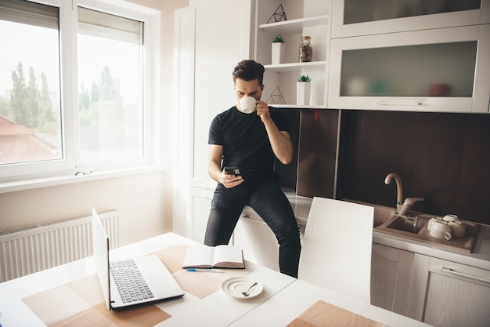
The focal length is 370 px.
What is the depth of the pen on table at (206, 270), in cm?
150.0
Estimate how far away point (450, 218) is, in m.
2.035
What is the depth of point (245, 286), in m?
1.357
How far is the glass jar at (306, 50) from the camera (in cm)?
248.2
